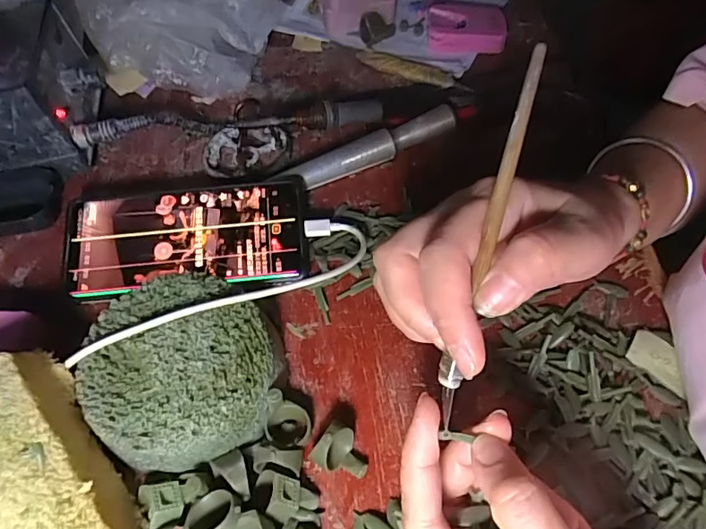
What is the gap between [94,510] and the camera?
0.719 feet

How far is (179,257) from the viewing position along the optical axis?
0.34 m

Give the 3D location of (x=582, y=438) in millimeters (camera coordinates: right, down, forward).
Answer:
(126, 95, 272)

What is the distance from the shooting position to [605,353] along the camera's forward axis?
0.29 m

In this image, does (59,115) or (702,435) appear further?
(59,115)

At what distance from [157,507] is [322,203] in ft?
0.75

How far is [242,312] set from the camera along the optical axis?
0.28 m

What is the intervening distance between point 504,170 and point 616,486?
0.18 meters

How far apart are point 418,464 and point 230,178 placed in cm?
26.1

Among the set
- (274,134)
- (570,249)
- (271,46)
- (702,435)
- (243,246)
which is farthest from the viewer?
(271,46)

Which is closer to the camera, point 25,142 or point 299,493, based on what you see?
point 299,493

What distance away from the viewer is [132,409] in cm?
25.2

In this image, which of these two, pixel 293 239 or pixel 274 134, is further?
pixel 274 134

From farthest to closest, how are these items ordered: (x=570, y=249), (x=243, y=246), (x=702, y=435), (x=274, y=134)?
(x=274, y=134) → (x=243, y=246) → (x=702, y=435) → (x=570, y=249)

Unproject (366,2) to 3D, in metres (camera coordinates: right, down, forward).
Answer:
(0.013, -0.256, 0.486)

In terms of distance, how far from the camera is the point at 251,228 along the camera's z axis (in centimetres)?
34.2

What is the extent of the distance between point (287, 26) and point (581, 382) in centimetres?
42.4

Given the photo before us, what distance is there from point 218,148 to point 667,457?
367 millimetres

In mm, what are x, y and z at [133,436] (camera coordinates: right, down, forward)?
(-109, 85, 246)

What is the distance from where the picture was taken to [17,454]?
8.64 inches

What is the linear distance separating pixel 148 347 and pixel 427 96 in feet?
1.02

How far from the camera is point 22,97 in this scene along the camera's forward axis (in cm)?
32.6

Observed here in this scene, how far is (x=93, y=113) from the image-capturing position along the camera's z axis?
424 millimetres
